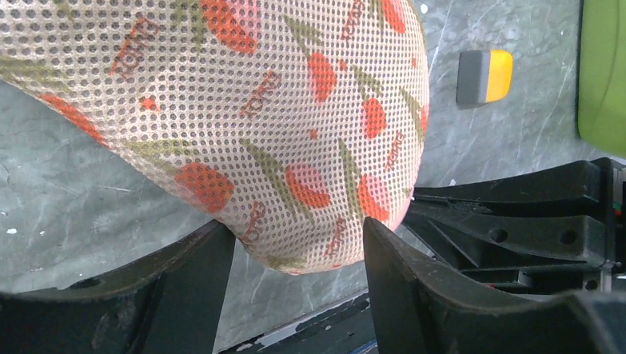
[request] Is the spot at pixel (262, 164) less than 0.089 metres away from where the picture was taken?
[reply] No
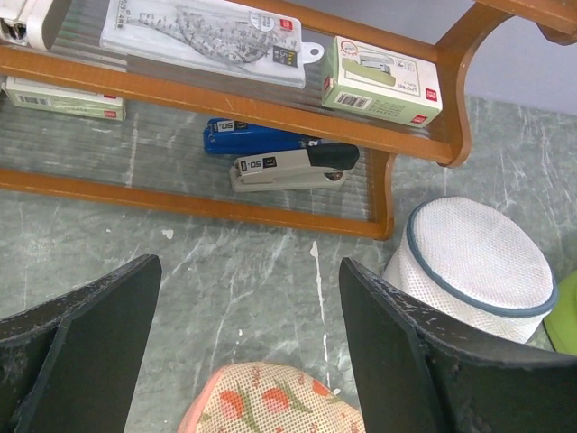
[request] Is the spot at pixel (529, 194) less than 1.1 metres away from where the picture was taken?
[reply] Yes
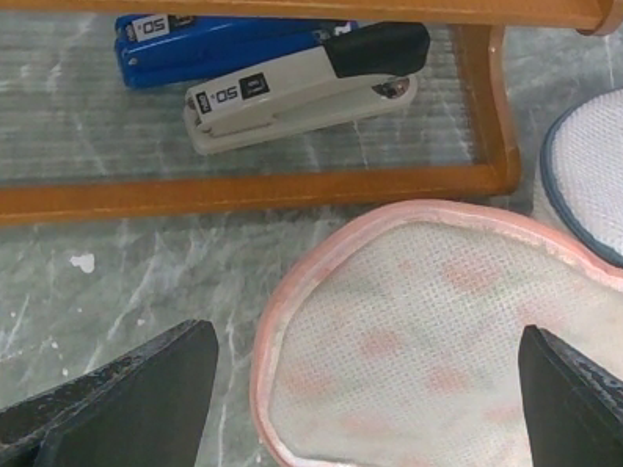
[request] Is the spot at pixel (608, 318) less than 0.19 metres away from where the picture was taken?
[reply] No
